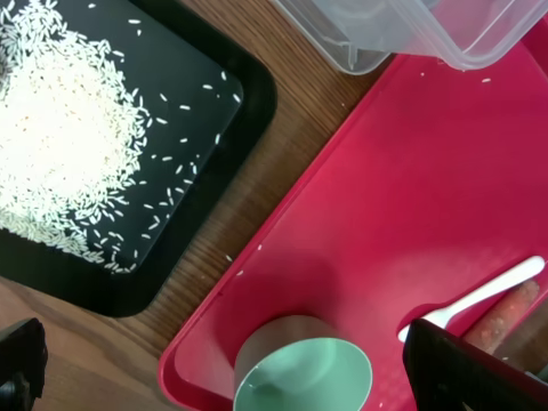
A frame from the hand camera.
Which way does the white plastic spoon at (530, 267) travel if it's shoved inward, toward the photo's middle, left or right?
left

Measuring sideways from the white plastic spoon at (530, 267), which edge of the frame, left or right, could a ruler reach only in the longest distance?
left

